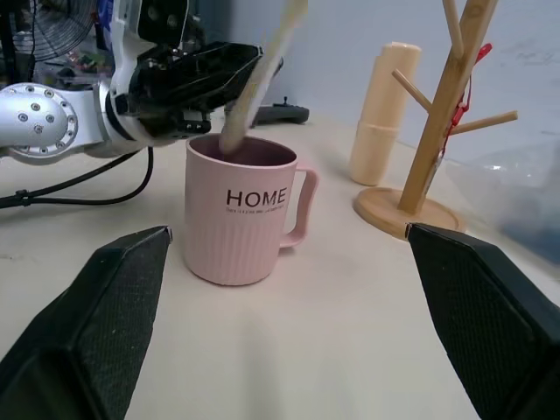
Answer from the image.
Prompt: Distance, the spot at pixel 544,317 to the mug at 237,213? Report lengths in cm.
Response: 18.7cm

